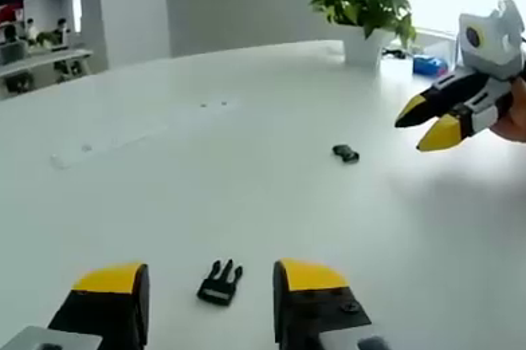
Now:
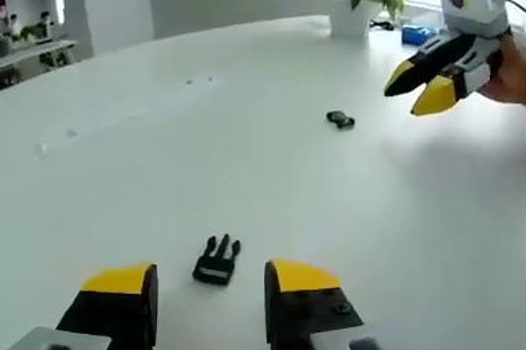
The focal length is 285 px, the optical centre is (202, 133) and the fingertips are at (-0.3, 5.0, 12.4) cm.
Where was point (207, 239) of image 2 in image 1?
[212, 263]
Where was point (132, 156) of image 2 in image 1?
[144, 176]
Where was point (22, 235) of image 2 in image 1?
[32, 244]
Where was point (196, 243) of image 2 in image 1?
[202, 266]
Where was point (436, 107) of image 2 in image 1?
[443, 145]
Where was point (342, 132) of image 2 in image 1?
[348, 165]
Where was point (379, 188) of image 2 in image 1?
[384, 217]
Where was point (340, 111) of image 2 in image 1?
[346, 145]
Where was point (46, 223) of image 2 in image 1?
[57, 234]
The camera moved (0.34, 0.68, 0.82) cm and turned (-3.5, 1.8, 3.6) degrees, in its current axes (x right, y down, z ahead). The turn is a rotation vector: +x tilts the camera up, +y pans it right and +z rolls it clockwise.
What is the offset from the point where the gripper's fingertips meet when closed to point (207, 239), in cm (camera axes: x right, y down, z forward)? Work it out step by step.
In image 1: (212, 263)
Lens distortion: small
Without the rotation = (212, 263) rotated by (3.5, -1.8, -3.6) degrees = (210, 242)
Shift in x = 210 − 207 = 3 px, too small to triangulate
Depth ≈ 16.2 cm
Right of the camera ≈ 0.3 cm
Down from the camera ≈ 6.3 cm
From the fingertips = (right, down, depth) − fingertips = (0.3, 6.3, 16.2) − (-0.3, 5.0, 12.4) = (0.6, 1.3, 3.8) cm
Between the fingers? no
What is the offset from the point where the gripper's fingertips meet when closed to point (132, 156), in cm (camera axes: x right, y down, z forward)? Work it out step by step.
In image 1: (144, 176)
Lens distortion: small
Without the rotation = (144, 176) rotated by (3.5, -1.8, -3.6) degrees = (137, 162)
Shift in y = 162 − 156 = 6 px, too small to triangulate
Depth ≈ 26.0 cm
Right of the camera ≈ -6.6 cm
Down from the camera ≈ 2.1 cm
From the fingertips = (right, down, depth) − fingertips = (-6.6, 2.1, 26.0) − (-0.3, 5.0, 12.4) = (-6.3, -2.9, 13.6) cm
Between the fingers? no
